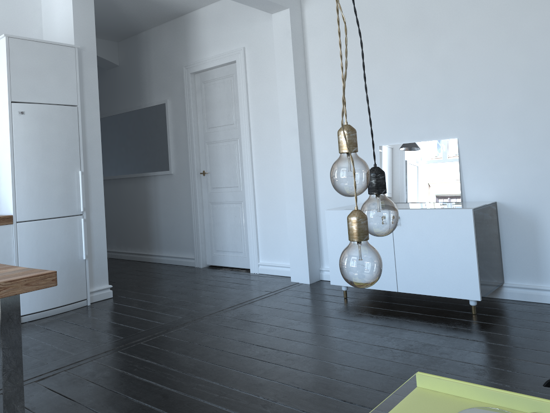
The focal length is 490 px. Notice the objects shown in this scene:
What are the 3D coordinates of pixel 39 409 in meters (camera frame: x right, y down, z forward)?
(-1.15, 0.98, 2.53)

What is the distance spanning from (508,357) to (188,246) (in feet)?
13.6

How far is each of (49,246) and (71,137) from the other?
3.17ft

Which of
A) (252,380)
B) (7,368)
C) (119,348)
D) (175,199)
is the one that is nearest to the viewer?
(7,368)

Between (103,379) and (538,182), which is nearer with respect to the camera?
(103,379)

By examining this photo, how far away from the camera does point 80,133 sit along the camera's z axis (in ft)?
14.6

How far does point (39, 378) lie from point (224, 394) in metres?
1.16

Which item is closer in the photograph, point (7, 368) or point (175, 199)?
point (7, 368)

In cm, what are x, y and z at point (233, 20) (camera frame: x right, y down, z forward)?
(-47, -208, 532)

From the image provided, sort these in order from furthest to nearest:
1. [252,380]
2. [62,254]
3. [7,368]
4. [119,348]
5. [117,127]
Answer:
[117,127]
[62,254]
[119,348]
[252,380]
[7,368]

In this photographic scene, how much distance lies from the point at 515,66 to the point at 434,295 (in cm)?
178

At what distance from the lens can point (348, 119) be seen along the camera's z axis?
4498mm

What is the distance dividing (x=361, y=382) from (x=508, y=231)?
188cm

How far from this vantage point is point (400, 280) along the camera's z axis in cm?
372

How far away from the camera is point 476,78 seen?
372 cm

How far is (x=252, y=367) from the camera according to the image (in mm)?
2858

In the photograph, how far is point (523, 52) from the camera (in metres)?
3.49

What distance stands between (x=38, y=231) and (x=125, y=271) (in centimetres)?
205

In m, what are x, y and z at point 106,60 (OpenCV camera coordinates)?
(-2.37, -2.04, 6.70)

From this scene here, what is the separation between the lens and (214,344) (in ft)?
10.8

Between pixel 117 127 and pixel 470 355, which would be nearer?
pixel 470 355

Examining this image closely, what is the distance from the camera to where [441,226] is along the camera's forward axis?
3471 mm

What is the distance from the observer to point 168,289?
4.97 metres
